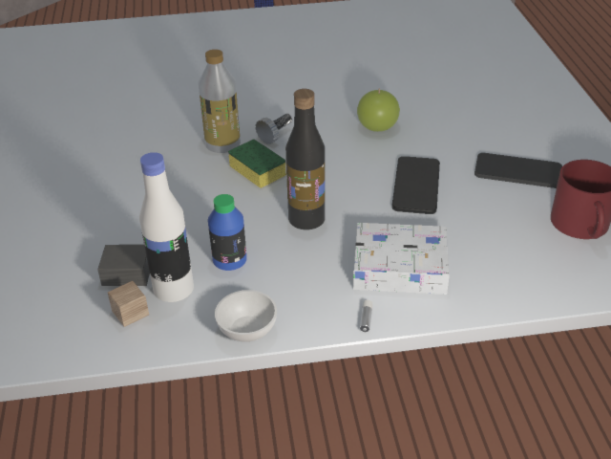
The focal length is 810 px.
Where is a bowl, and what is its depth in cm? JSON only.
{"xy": [245, 315], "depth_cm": 114.6}
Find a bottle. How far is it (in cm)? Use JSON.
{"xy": [219, 104], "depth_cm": 140.4}
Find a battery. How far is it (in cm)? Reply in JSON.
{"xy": [366, 316], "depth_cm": 112.8}
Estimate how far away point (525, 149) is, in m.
1.459
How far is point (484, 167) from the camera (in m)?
1.404
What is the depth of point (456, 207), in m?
1.335
